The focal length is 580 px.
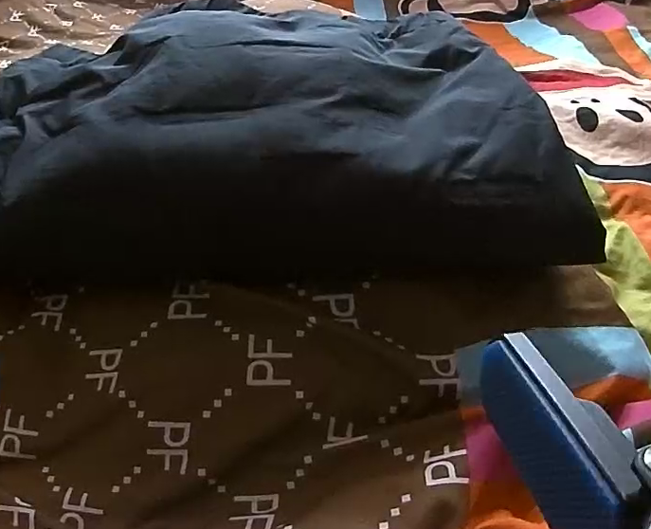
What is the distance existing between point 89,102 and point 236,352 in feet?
0.714

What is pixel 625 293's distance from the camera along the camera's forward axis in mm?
446

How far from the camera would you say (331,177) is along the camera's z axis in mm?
349

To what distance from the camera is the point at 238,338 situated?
0.370m

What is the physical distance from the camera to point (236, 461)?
0.326 m

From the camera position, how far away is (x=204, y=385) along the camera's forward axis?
1.159ft

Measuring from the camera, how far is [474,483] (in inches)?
11.36

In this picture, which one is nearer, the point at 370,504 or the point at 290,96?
the point at 370,504

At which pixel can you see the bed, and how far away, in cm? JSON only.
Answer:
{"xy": [210, 459], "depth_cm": 32.4}

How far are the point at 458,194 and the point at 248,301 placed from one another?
0.152 metres

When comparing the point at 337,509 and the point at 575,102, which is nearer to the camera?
the point at 337,509

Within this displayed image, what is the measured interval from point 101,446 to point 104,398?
0.032 metres

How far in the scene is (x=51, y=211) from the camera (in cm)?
35.3

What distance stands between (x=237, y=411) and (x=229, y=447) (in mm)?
24

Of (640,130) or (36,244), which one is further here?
(640,130)

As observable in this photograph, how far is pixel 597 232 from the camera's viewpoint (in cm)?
36.6

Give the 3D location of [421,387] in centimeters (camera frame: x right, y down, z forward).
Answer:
(6.0, 7.7, 35.3)

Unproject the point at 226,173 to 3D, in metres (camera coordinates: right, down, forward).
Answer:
(-0.060, -0.055, 0.348)
